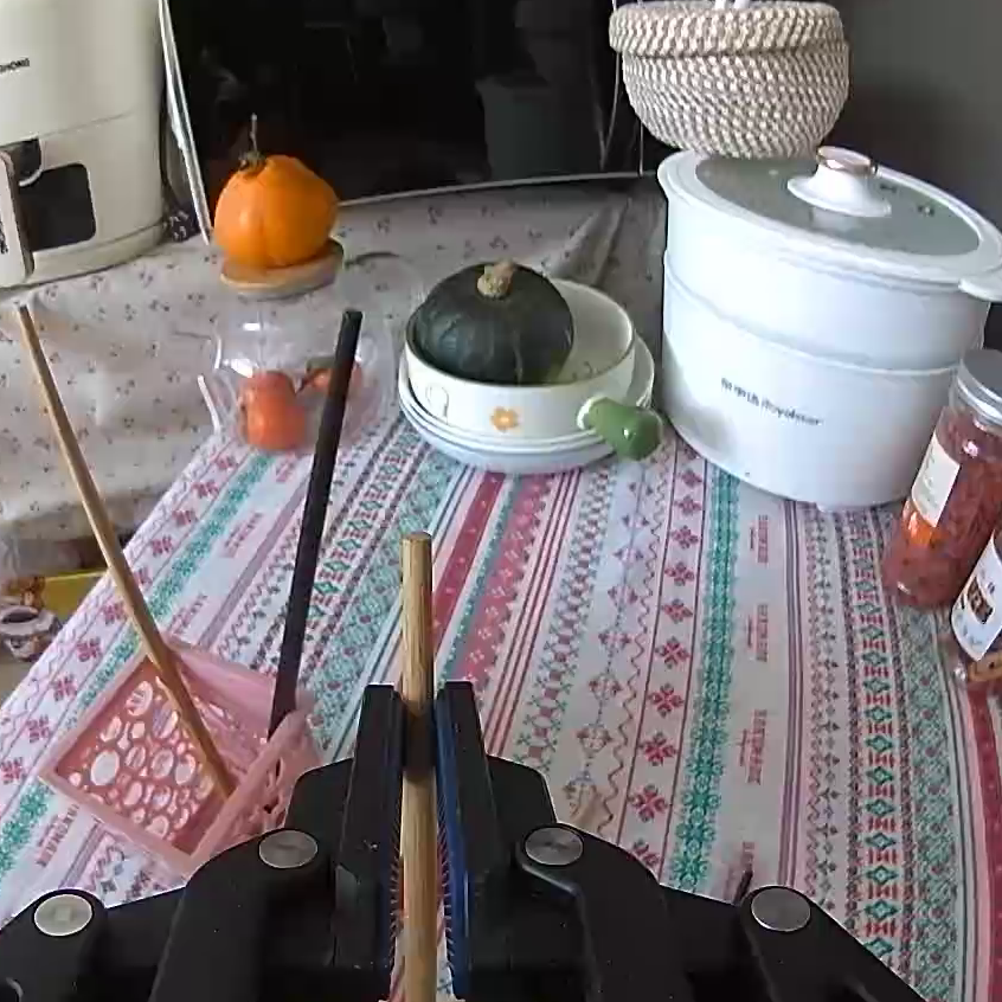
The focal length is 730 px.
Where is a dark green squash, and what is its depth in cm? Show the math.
Position in the image: (495, 326)
Edge pixels: (424, 299), (572, 349)
Size in the image = sqrt((572 - 424)^2 + (349 - 299)^2) = 156 px
True size: about 9.8 cm
Depth = focal length * true size / size in the image = 730 * 9.8 / 156 = 45.9 cm
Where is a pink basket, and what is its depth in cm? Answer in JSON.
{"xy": [169, 758], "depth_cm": 28.0}
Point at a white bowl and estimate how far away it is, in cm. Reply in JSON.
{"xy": [525, 385], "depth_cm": 40.9}
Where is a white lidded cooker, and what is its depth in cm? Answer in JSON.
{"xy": [821, 326], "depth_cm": 33.2}
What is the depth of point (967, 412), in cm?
28.4
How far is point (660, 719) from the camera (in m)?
0.331
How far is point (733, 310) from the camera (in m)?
0.368
